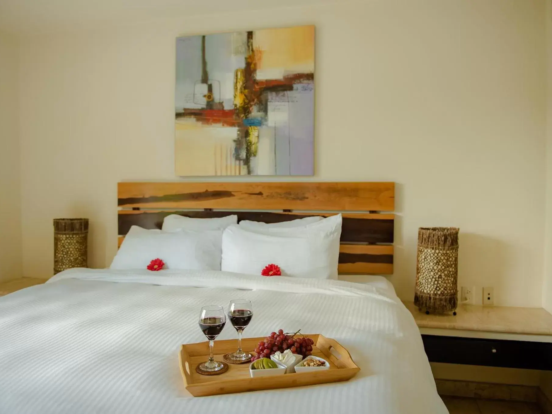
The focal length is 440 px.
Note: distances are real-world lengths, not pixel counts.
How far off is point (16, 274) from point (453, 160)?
3.37 meters

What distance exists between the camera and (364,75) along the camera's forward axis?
289cm

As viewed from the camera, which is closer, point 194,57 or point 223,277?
point 223,277

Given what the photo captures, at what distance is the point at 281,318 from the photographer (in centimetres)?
181

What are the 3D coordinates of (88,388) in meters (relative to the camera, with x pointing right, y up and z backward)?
(-0.52, -0.50, -1.20)

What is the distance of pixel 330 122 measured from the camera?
9.66 ft

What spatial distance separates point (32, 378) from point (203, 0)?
97.0 inches

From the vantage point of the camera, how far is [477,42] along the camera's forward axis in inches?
107

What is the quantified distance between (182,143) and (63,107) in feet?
3.53

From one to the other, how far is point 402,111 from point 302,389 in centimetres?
211

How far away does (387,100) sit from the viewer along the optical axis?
286 centimetres

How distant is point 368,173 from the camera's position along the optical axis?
2.90 metres

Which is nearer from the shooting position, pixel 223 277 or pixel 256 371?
pixel 256 371

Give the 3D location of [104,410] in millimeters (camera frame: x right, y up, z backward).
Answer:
(-442, -523, -1118)

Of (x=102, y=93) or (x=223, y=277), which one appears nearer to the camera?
(x=223, y=277)

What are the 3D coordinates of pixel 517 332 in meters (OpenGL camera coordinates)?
(1.26, -0.66, -2.31)

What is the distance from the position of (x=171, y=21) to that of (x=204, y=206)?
4.52ft

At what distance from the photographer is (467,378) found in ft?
9.10

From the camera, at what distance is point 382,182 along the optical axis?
2854 mm

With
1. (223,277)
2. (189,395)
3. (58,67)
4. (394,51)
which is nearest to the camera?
(189,395)

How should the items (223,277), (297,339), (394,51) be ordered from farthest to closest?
(394,51) > (223,277) > (297,339)

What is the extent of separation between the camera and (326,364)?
1298 mm

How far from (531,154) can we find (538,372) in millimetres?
1311
